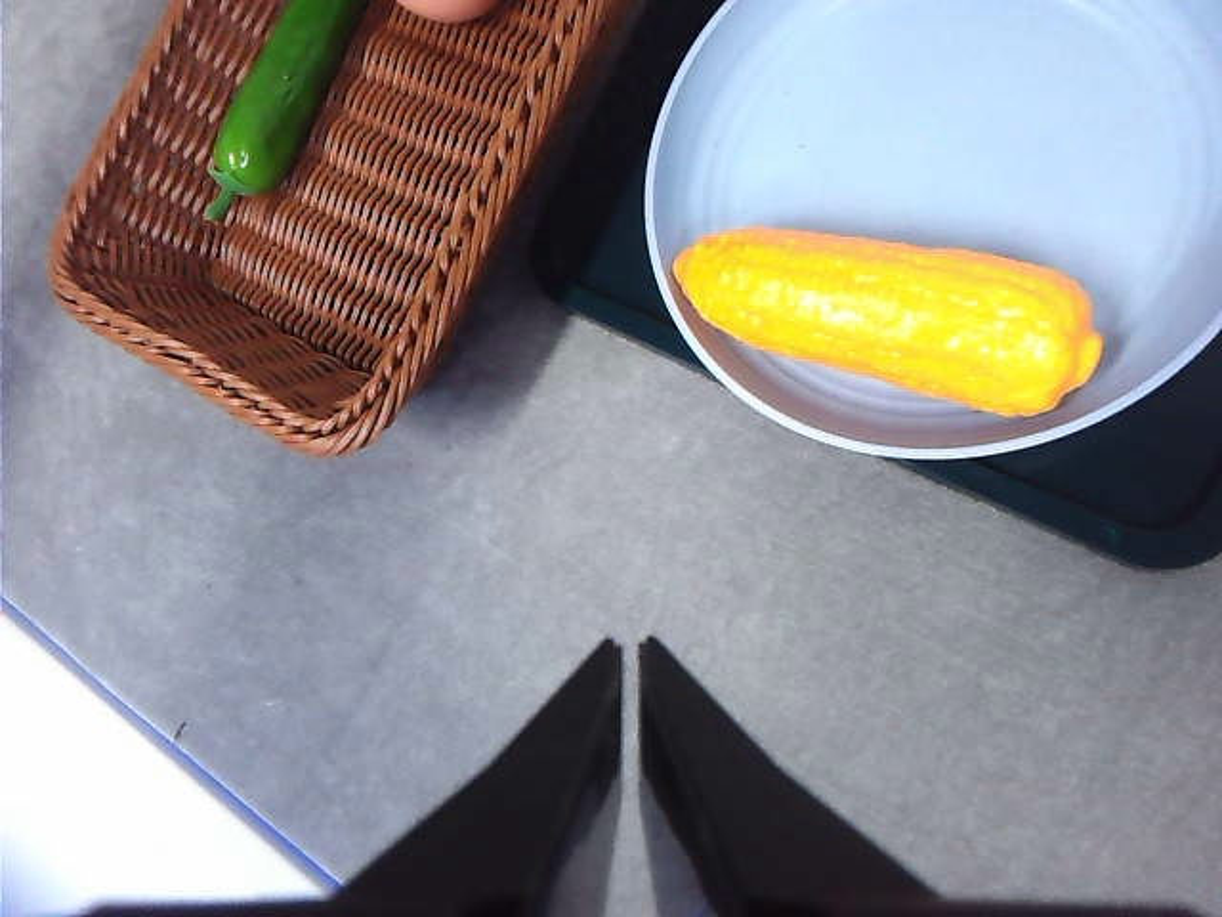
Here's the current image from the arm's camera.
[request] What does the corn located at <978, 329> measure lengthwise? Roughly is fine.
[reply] 14 cm
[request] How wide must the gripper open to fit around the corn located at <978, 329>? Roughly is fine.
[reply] 4 cm
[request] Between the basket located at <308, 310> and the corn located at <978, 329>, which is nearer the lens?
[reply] The corn
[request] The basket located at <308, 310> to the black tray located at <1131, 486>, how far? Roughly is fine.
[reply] 33 cm
